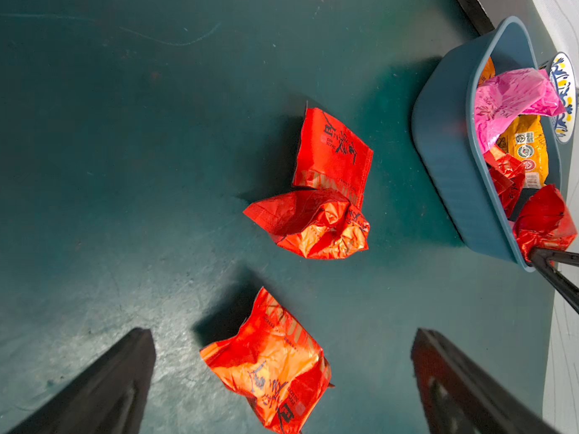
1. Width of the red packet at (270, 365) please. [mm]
roughly 67 mm
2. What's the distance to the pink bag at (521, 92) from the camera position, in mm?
I'd estimate 252 mm.
